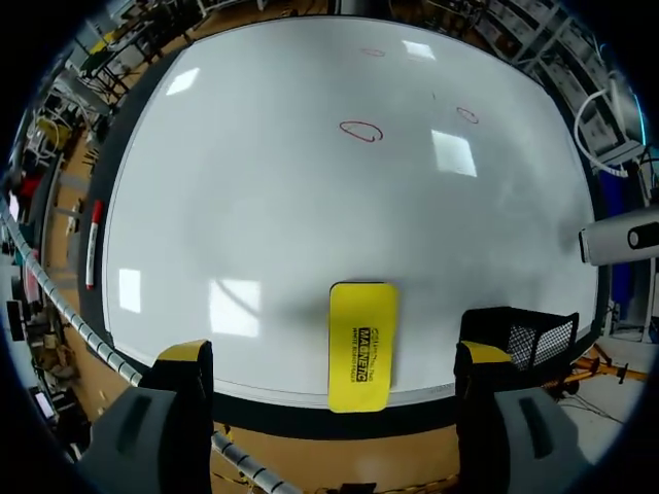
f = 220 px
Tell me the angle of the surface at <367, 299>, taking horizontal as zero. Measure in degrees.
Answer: 2
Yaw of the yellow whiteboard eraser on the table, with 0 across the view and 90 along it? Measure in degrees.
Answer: 89
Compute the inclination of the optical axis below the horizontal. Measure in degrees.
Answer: 83
